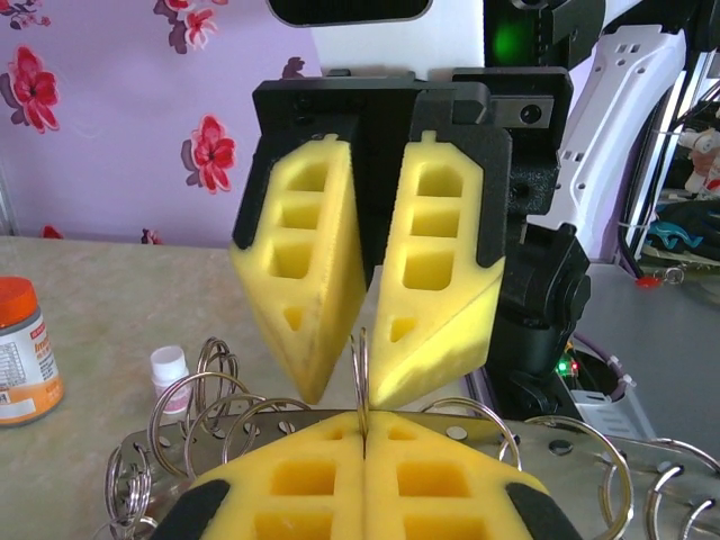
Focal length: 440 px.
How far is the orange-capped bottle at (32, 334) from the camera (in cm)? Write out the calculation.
Actual size ≈ 10.9 cm
Endpoints: (32, 284), (32, 420)
Size in pixels = 420 − 284 = 136 px
Depth = focal length × actual size / size in pixels = 440 × 10.9 / 136 = 35.3 cm
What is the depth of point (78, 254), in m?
0.65
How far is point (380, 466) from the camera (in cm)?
6.8
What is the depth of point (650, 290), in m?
0.62
